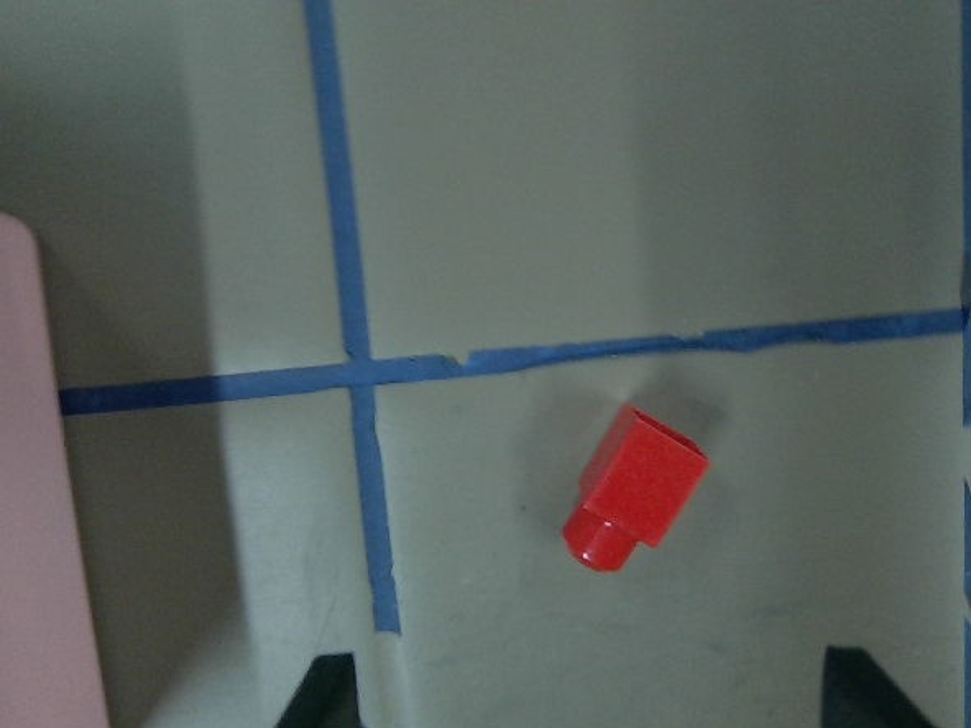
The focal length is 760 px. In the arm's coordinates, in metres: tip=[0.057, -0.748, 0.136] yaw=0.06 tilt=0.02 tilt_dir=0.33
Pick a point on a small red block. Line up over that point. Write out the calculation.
Small red block: pixel (644, 472)
Spot straight below the gripper: (554, 513)
Error right in the picture ≈ 0.030 m
Error up in the picture ≈ 0.022 m
Picture right, in the arm's axes = (cos(yaw), sin(yaw)) = (cos(0.06), sin(0.06)) = (0.998, 0.060)
Picture up, in the arm's axes = (-sin(yaw), cos(yaw)) = (-0.060, 0.998)
Move = error right × picture right + error up × picture up = 0.030 × (0.998, 0.060) + 0.022 × (-0.060, 0.998) = (0.029, 0.024) m
Goal = tip + move = (0.057, -0.748) + (0.029, 0.024) = (0.086, -0.724) m
Length of the move = √(0.029² + 0.024²) = 0.038 m
Already lined up (within 0.02 m)? 0.038 ≥ 0.02, so no
